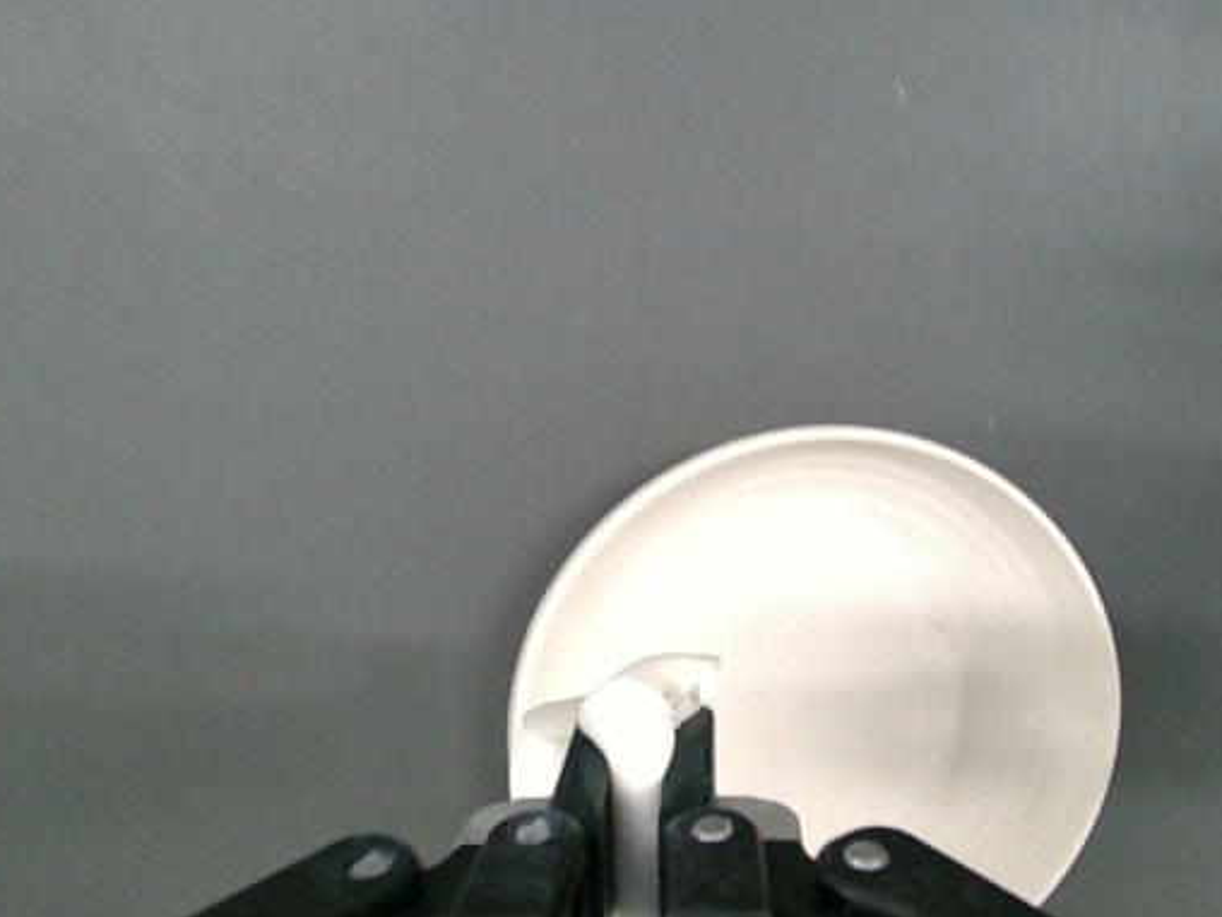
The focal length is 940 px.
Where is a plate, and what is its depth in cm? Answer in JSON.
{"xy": [893, 634], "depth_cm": 32.0}
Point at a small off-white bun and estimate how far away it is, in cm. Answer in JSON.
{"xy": [631, 706], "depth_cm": 14.1}
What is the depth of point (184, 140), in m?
0.28
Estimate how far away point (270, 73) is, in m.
0.28
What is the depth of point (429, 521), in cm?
30.5
